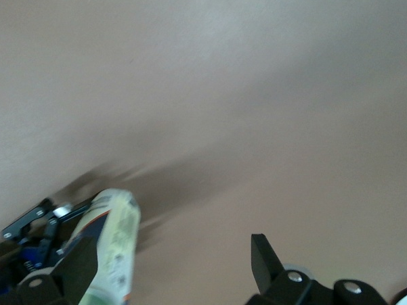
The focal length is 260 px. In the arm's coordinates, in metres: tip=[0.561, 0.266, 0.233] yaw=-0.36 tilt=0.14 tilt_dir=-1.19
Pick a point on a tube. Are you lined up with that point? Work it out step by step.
Tube: at (109, 251)
Going straight down, the gripper lands at: (168, 149)
Error right in the picture ≈ -0.063 m
Error up in the picture ≈ -0.070 m
Picture right, in the arm's axes = (cos(yaw), sin(yaw)) = (cos(-0.36), sin(-0.36)) = (0.936, -0.352)
Picture up, in the arm's axes = (-sin(yaw), cos(yaw)) = (0.352, 0.936)
Move = error right × picture right + error up × picture up = -0.063 × (0.936, -0.352) + (-0.070) × (0.352, 0.936) = (-0.084, -0.043) m
Goal = tip + move = (0.561, 0.266) + (-0.084, -0.043) = (0.477, 0.223) m
Distance to move = √((-0.084)² + (-0.043)²) = 0.094 m
Lined up (within 0.02 m)? 0.094 ≥ 0.02, so no
